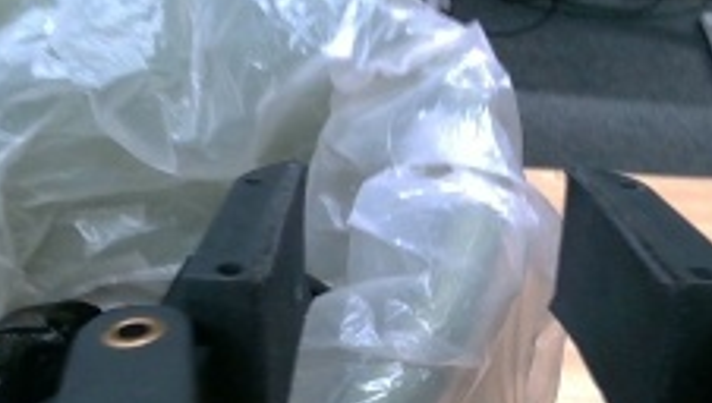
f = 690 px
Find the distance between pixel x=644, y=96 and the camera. Approx. 154.0 centimeters.
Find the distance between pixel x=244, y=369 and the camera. Approx. 7.3 centimeters.
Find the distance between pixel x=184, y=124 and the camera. Approx. 20.4 centimeters.
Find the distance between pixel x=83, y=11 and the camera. Approx. 20.4 centimeters.
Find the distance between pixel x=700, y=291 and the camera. Approx. 7.0 centimeters.
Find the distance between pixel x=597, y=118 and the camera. Approx. 149.2 centimeters.
